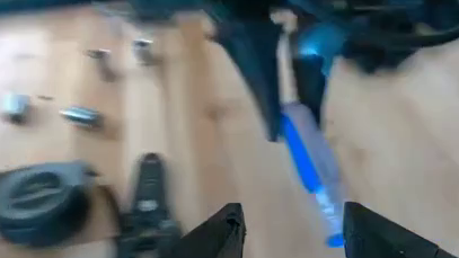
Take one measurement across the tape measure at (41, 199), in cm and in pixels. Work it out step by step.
Real size ≈ 5.9 cm
Edge pixels: (39, 164), (45, 247)
Apparent size = √((45 − 39)² + (247 − 164)²) = 83 px
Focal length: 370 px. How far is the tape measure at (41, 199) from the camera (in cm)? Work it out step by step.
Distance from the camera = focal length × real size / apparent size = 370 × 5.9 / 83 = 26.3 cm
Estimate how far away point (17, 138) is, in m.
0.317
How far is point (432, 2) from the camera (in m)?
0.391
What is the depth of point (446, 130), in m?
0.320
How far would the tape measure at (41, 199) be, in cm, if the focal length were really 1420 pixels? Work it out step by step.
Distance from the camera = focal length × real size / apparent size = 1420 × 5.9 / 83 = 100.9 cm
